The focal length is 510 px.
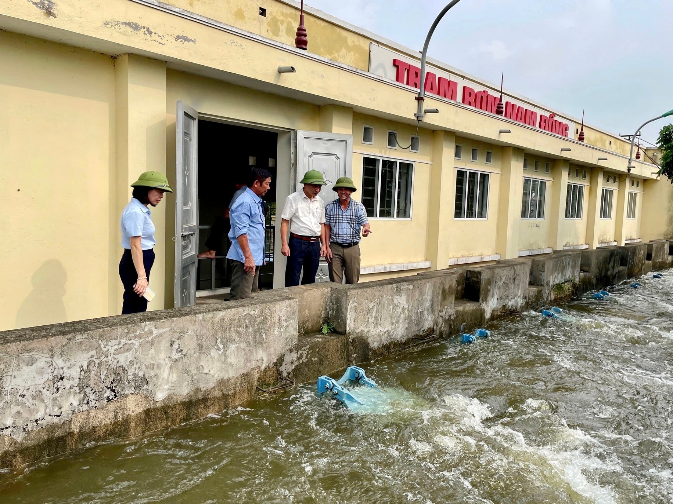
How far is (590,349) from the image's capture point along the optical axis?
7352mm

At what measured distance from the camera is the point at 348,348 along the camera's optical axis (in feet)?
19.1

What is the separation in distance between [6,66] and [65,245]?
1754 millimetres

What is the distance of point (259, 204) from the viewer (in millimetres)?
5714

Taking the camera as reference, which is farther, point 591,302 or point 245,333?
point 591,302

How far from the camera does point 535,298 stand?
10204 millimetres

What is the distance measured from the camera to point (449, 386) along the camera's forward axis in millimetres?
5549

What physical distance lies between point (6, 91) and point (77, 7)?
1023 mm

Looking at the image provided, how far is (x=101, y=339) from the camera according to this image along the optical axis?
3656mm

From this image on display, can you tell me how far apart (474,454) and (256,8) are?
612 cm

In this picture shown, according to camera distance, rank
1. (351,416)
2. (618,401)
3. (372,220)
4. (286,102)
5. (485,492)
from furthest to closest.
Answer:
1. (372,220)
2. (286,102)
3. (618,401)
4. (351,416)
5. (485,492)

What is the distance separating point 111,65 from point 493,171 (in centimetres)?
903

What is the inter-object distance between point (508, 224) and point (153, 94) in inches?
364

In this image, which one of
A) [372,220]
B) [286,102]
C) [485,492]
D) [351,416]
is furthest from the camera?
[372,220]

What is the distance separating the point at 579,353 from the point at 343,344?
362cm

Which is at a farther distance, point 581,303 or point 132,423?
point 581,303

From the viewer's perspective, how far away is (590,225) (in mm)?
17462

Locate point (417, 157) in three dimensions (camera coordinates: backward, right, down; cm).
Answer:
(-998, 158, -185)

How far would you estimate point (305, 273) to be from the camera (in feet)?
22.2

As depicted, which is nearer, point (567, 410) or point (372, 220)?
point (567, 410)

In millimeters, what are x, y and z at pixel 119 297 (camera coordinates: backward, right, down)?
(-5677, -2386, 504)

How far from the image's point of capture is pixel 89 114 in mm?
5406

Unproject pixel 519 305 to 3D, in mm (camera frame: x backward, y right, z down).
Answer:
(-9578, 3445, 996)
